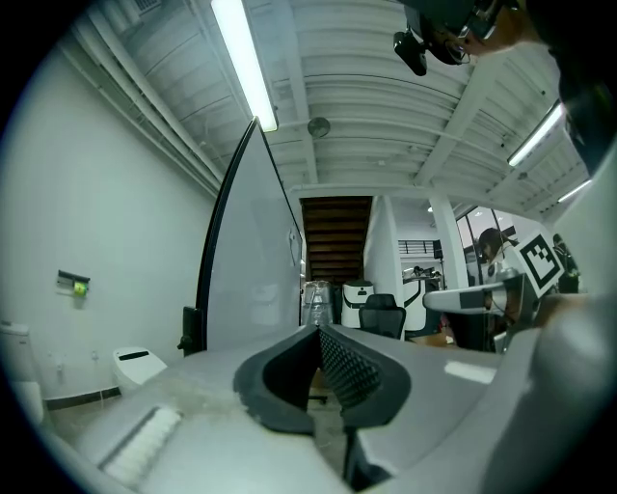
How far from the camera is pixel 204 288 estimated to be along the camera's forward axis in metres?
0.225

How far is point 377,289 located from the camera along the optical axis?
2.430 m

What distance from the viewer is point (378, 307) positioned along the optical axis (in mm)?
1459

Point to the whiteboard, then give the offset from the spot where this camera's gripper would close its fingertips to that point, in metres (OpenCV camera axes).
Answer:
[249, 260], offset (-0.192, -0.011, 0.306)

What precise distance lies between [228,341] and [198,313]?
4.99 inches

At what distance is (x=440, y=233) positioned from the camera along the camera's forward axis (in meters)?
1.800

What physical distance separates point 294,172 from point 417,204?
2573mm

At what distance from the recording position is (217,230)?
264 mm

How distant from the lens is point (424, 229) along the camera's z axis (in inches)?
134.91

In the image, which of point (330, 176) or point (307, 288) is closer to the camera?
point (330, 176)

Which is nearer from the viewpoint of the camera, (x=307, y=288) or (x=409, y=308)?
(x=409, y=308)

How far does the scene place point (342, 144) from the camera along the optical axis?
5.104 feet

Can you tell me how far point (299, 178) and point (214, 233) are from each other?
7.113 feet

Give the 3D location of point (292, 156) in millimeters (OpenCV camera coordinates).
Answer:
(-243, -1218, 1777)

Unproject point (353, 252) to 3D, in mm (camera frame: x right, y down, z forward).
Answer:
(956, 123, 3179)

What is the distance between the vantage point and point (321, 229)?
2750 mm

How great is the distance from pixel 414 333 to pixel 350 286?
128.3cm

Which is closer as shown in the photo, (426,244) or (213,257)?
(213,257)
